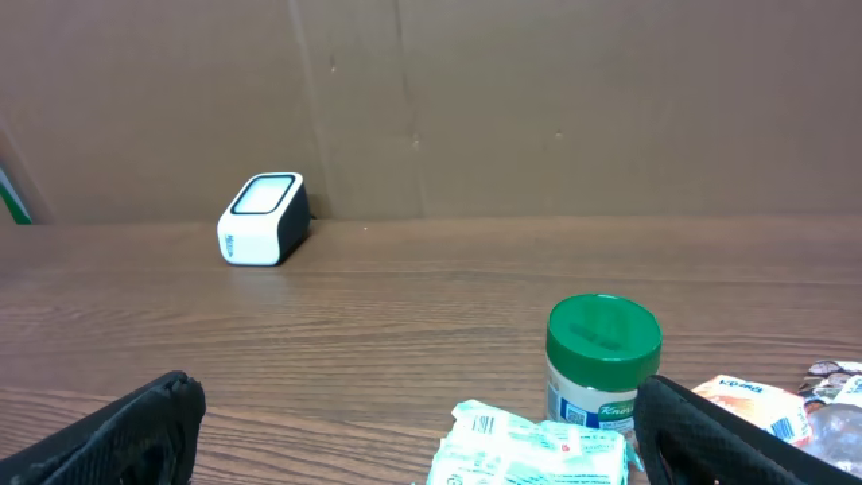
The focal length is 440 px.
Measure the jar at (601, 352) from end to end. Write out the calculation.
Physical size ≈ 8.0 cm
Endpoints: (585, 424), (614, 297)
Apparent size = √((614 - 585)² + (424 - 297)²) = 130 px
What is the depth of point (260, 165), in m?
0.684
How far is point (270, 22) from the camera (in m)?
0.581
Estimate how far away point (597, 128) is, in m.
0.550
